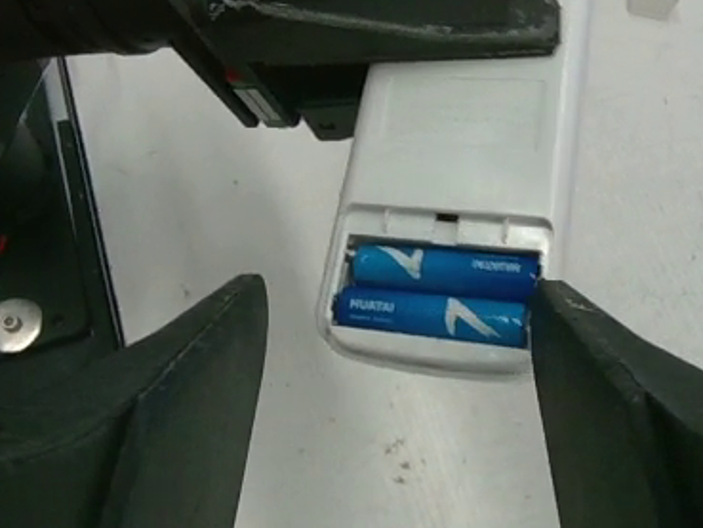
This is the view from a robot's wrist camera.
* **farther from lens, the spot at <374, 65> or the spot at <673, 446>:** the spot at <374, 65>
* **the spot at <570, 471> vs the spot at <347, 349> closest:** the spot at <570, 471>
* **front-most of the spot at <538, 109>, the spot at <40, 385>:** the spot at <538, 109>
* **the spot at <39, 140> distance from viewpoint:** 42.6 cm
